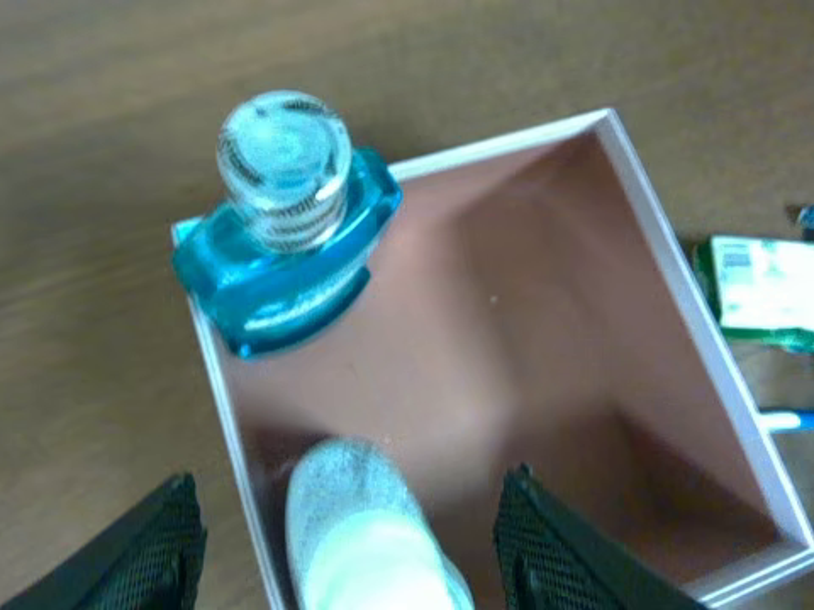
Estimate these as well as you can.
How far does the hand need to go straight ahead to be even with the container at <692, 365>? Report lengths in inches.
~5 inches

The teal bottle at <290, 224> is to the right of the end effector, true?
No

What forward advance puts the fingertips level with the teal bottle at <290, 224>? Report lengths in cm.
~6 centimetres

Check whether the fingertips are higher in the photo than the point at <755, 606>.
Yes

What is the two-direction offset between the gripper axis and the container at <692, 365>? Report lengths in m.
Right: 0.15 metres; down: 0.05 metres

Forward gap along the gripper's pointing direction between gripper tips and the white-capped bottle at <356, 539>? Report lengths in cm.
~4 centimetres

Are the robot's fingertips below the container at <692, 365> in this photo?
Yes

